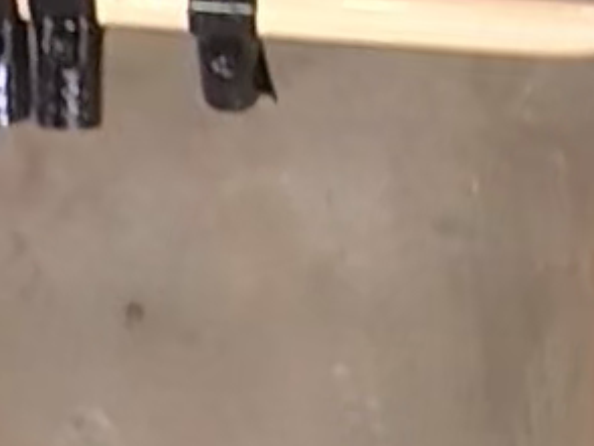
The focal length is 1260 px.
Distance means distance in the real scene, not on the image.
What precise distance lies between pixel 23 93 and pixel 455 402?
0.870ft

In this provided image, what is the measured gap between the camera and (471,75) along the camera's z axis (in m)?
0.73

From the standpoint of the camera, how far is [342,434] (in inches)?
25.38

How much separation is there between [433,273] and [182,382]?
0.14 m

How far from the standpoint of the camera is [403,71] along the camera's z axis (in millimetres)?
730

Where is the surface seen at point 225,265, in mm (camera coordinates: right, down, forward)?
(-39, 23, 692)

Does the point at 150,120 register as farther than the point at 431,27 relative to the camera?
Yes

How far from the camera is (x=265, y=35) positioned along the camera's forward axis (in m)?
0.61

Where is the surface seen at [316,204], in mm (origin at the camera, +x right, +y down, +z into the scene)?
(11, -10, 701)

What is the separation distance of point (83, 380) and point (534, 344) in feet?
0.77

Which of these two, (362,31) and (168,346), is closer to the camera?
(362,31)

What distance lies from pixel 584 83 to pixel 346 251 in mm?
170

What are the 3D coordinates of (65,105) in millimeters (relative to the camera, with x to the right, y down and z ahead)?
(-111, -56, 619)

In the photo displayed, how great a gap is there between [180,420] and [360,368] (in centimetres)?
9.6

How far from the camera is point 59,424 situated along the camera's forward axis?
0.65 m

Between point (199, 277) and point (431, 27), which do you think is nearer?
point (431, 27)

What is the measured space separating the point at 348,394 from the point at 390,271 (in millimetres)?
73

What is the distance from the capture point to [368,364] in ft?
2.17

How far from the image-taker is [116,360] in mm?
668

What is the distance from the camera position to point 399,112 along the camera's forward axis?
0.72 metres

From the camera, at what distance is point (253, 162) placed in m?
0.71
